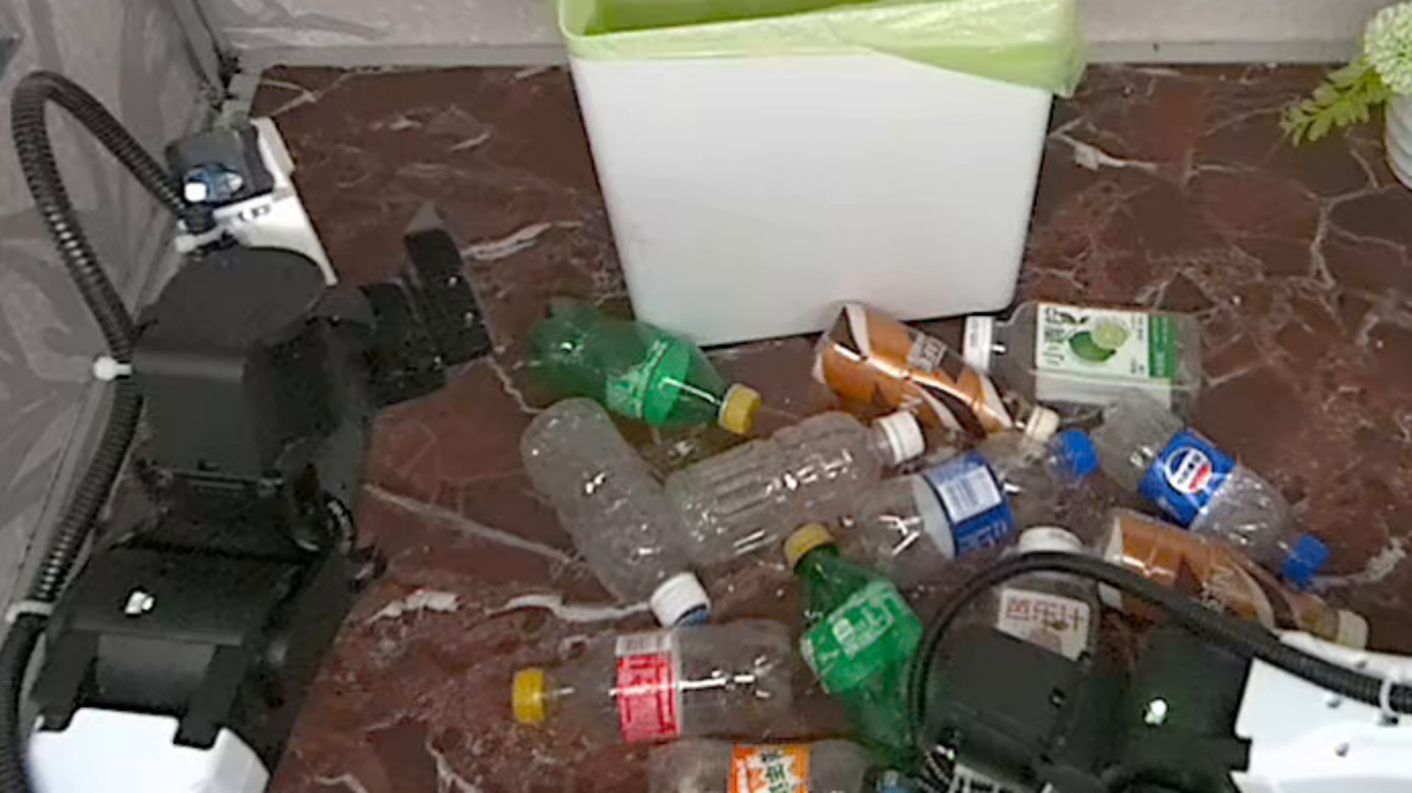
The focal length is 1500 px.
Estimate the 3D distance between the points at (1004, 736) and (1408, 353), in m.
0.539
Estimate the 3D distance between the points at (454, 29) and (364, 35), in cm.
7.8
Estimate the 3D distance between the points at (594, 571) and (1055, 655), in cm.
36.0
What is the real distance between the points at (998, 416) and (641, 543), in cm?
24.4
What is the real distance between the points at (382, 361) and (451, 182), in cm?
51.8
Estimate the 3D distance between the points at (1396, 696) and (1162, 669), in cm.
9.8
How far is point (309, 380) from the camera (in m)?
0.541
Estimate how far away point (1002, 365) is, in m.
1.024
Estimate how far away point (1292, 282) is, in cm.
110.1
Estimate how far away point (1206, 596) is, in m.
0.889
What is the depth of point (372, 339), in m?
0.656
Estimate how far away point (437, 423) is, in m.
1.017
